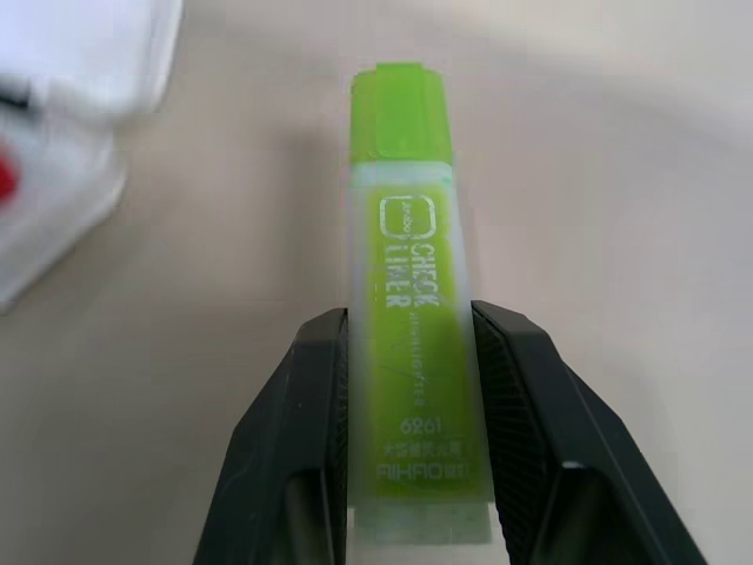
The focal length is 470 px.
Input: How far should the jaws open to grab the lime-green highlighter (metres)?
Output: 0.021
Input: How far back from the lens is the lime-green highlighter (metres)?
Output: 0.084
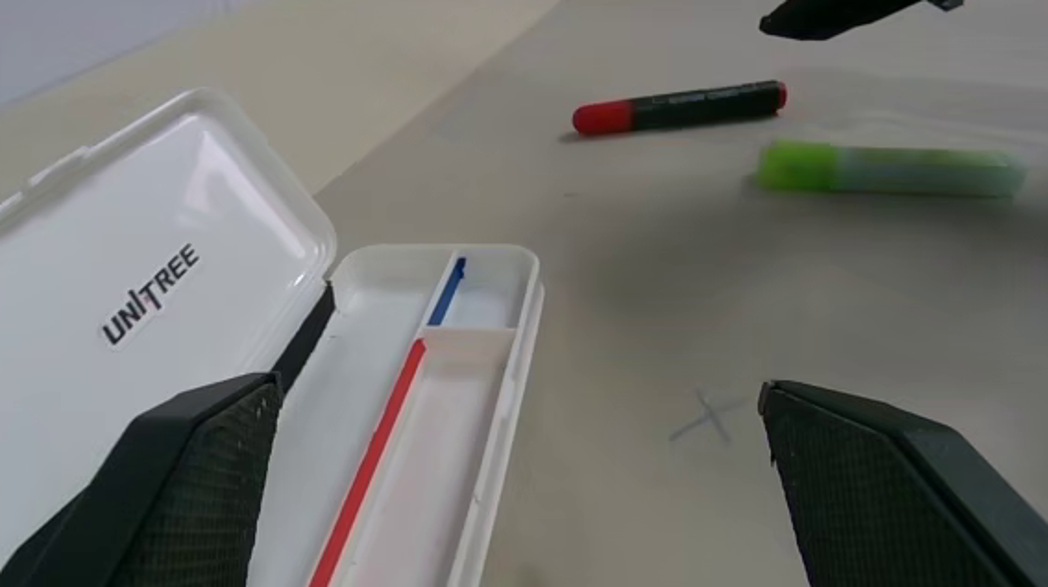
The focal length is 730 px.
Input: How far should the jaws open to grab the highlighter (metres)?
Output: 0.022
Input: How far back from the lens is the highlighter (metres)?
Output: 0.341
